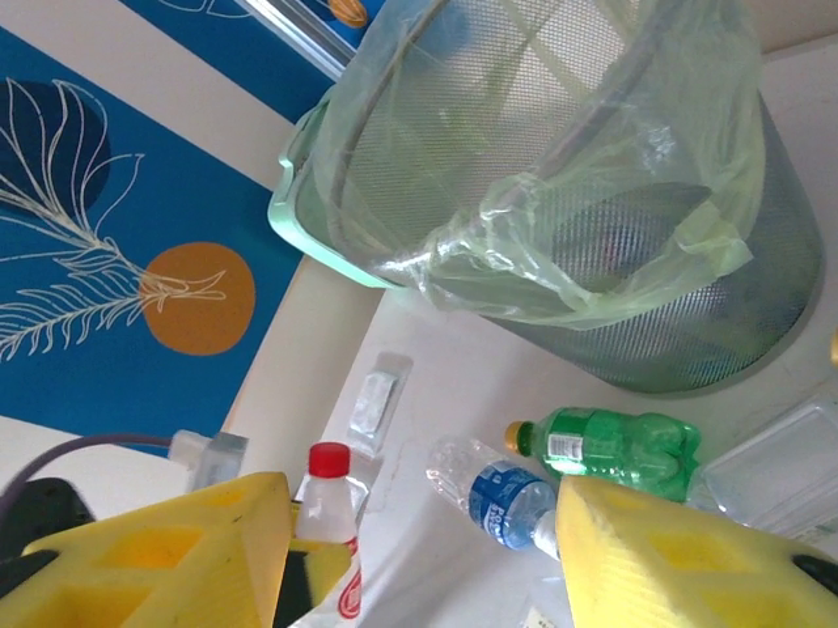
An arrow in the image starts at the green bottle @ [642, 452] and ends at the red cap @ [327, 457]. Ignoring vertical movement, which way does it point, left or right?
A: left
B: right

A

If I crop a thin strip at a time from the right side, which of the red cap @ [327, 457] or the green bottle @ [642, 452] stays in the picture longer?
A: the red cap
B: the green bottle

A

